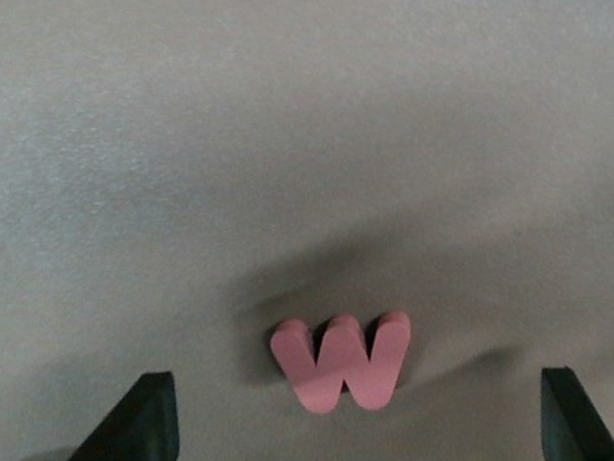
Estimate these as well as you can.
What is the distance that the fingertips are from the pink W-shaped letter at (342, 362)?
0.8 cm
